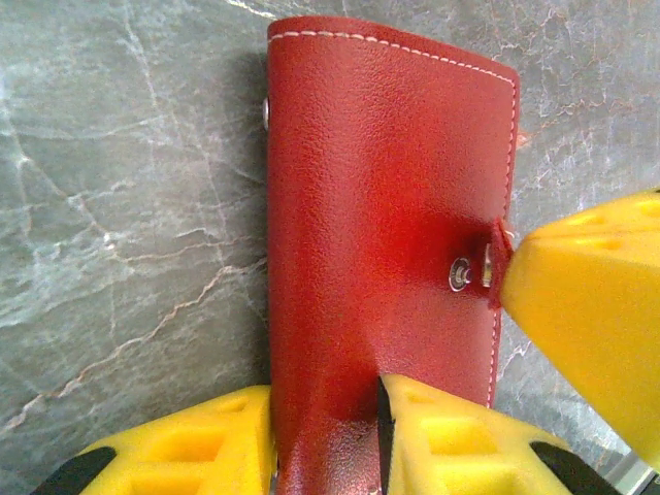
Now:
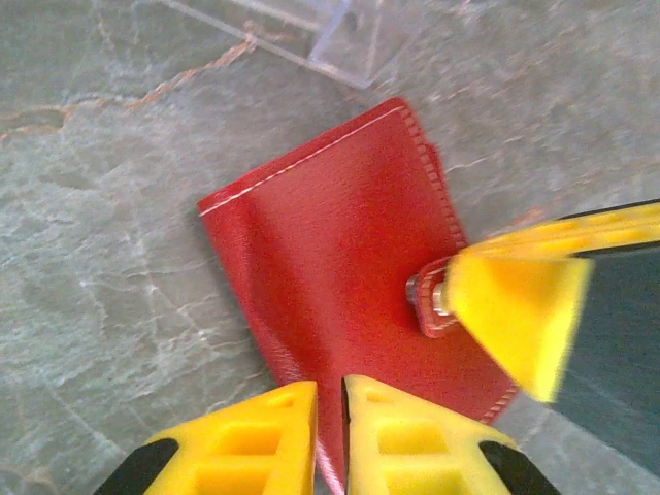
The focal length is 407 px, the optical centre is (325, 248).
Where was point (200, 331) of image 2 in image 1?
[105, 235]
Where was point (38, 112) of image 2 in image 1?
out of view
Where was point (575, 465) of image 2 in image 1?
[528, 411]
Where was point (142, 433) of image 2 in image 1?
[7, 383]
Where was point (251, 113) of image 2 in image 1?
out of view
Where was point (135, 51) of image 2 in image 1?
out of view
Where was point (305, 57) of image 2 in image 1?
out of view
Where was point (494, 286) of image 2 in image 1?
moved
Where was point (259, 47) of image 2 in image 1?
out of view
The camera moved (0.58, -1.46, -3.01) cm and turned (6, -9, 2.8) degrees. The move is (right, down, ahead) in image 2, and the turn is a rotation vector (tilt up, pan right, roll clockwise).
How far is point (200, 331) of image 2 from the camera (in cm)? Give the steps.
Match in image 1: (105, 235)
Lens distortion: small
Without the rotation = (105, 235) rotated by (-6, 9, -2.8) degrees = (182, 286)
Parallax in y = 286 - 331 = -45 px
Pixels from centre = 286 - 248 = 38 px
Depth = (focal length * move down - pixels from centre * move ahead) / parallax = (407 * (-1.46) - 38 * (-3.01)) / (-45) = (-594.22 - (-114.38)) / (-45) = -479.84 / (-45) = 10.7 cm
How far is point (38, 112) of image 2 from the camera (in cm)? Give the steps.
Match in image 1: out of view, so can't triangulate
Estimated depth ~ 8.9 cm
